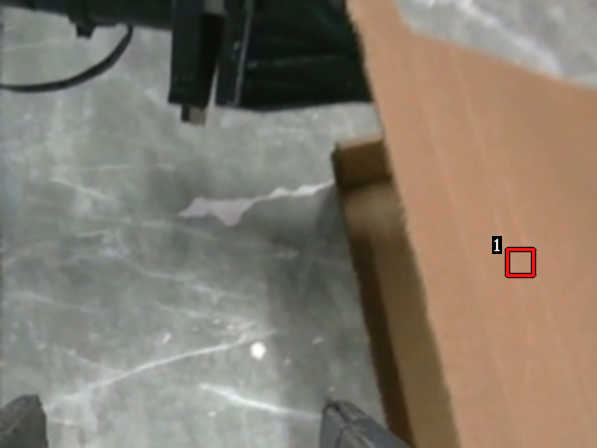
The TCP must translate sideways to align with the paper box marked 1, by 4 inches right.
